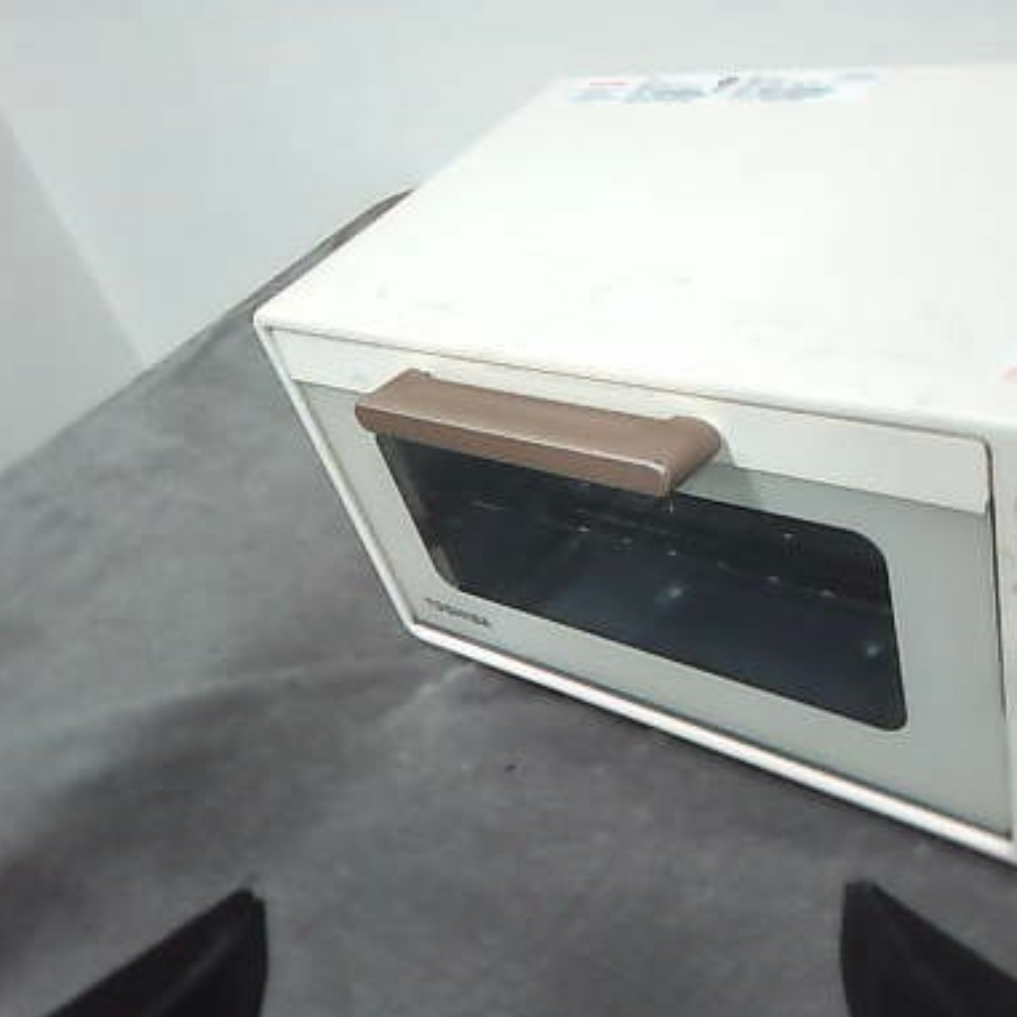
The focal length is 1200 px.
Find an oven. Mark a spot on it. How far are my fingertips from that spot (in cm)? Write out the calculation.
Where the fingertips would meet: at (557, 925), depth ≈ 12.3 cm
Oven: at (871, 265), depth ≈ 35.8 cm
Forward = object depth - fingertip depth = 35.8 - 12.3 = 23.5 cm
Right of the fingertips ≈ 9.5 cm
Down from the fingertips ≈ -14.0 cm
Distance = √(forward² + right² + down²) = √(23.5² + 9.5² + (-14.0)²) = 29.0 cm
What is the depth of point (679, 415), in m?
0.356
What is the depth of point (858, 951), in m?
0.113
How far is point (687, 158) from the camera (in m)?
0.453
